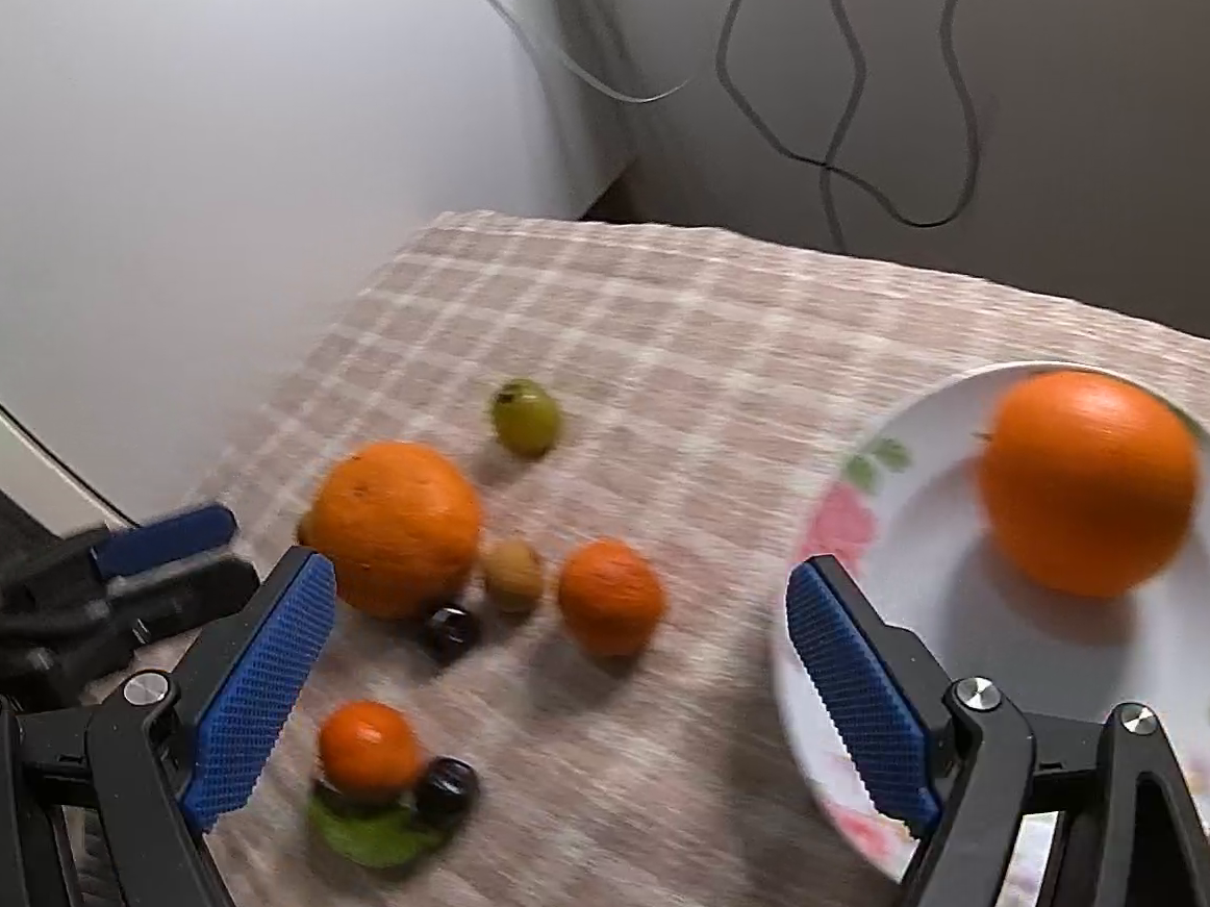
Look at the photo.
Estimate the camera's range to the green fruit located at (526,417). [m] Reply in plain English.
The green fruit located at (526,417) has a depth from the camera of 0.283 meters.
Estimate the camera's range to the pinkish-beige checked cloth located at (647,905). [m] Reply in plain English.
The pinkish-beige checked cloth located at (647,905) has a depth from the camera of 0.146 meters.
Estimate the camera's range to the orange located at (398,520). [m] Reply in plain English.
The orange located at (398,520) has a depth from the camera of 0.233 meters.
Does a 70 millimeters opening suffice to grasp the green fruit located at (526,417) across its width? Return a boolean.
true
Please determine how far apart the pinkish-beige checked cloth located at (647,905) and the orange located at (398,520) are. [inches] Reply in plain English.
The vector from the pinkish-beige checked cloth located at (647,905) to the orange located at (398,520) has a length of 6.4 inches.
